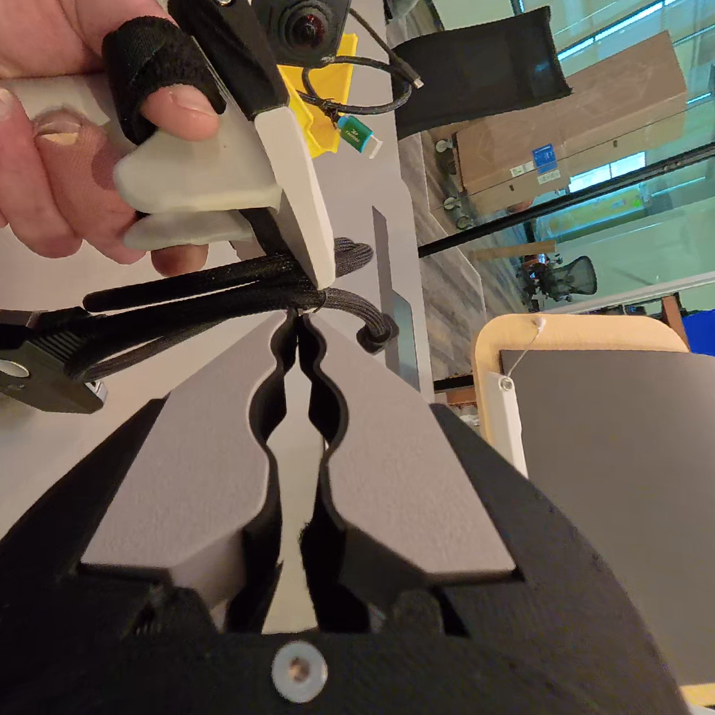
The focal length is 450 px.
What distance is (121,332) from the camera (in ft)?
0.473

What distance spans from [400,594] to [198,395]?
0.055 meters

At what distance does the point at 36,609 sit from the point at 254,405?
0.050 m

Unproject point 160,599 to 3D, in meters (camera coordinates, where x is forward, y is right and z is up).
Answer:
(0.057, -0.027, -0.032)

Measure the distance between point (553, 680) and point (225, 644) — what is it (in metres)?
0.036

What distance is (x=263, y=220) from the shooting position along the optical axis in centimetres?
15.6

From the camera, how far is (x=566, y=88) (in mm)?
1157

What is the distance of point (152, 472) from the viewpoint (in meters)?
0.074

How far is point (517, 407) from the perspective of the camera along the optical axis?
0.426m

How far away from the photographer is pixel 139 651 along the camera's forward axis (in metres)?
0.048

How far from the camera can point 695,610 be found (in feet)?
1.421

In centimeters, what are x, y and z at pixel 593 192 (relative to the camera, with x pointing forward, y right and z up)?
(181.9, 83.7, 60.7)

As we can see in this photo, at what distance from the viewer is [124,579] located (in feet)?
0.191

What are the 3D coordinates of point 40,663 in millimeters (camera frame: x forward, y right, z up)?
(48, -38, -36)

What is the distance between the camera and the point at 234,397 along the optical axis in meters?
0.093
